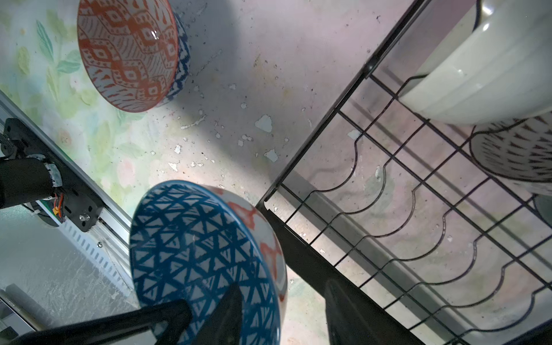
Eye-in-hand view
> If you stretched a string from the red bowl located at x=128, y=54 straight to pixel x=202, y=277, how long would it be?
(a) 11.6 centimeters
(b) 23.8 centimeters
(b) 23.8 centimeters
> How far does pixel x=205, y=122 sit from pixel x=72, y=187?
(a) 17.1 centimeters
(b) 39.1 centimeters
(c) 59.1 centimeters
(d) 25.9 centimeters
(d) 25.9 centimeters
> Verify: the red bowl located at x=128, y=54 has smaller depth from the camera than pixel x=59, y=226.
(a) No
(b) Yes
(b) Yes
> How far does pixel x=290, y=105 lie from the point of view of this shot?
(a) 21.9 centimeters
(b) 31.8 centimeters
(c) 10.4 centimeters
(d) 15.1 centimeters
(a) 21.9 centimeters
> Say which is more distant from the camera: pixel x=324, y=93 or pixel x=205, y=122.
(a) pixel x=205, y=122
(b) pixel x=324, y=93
(a) pixel x=205, y=122
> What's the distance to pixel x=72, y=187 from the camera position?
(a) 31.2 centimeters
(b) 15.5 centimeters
(a) 31.2 centimeters
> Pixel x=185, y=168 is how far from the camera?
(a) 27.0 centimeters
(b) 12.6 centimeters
(a) 27.0 centimeters
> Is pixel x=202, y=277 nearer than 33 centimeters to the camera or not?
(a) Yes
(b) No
(a) Yes
